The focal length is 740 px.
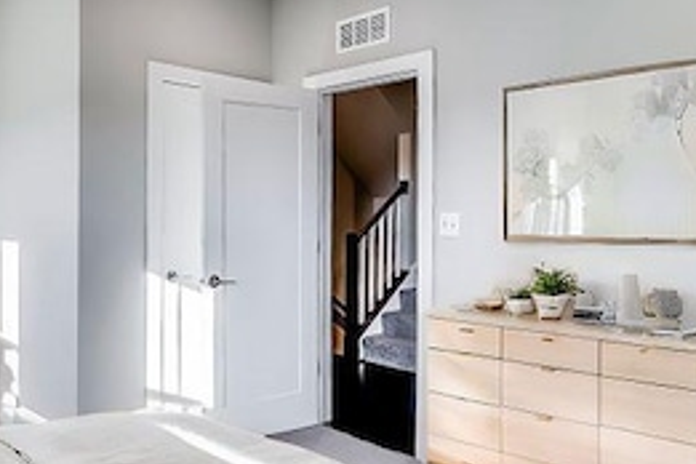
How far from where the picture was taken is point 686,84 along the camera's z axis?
2.98 meters

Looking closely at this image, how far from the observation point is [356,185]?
24.9 ft

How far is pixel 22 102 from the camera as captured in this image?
4.48 meters

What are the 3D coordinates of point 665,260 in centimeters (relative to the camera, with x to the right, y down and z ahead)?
(125, 12, 304)

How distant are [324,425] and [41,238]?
207 cm

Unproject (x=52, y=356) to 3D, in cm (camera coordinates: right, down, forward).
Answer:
(-170, 71, 407)

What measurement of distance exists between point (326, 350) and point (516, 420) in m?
1.88

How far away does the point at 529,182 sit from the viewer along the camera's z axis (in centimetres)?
345

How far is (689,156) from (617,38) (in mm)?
595

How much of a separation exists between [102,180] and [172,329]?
3.01 feet

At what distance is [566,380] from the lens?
2814mm

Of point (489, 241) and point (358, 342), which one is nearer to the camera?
point (489, 241)

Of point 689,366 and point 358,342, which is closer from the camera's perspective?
point 689,366

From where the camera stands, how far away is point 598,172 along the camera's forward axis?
322cm

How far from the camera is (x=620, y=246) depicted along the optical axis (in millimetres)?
3164

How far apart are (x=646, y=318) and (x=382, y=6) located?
2207 millimetres

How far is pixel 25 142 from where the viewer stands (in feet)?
14.6

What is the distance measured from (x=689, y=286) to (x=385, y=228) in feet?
12.3

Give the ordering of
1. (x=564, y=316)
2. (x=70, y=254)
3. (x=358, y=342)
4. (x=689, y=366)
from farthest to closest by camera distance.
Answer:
(x=358, y=342) > (x=70, y=254) > (x=564, y=316) > (x=689, y=366)

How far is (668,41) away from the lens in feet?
10.0

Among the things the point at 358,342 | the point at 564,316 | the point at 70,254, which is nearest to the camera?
the point at 564,316

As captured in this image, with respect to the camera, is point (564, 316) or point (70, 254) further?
point (70, 254)

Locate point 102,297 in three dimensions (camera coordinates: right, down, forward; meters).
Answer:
(-1.36, 0.36, 3.94)
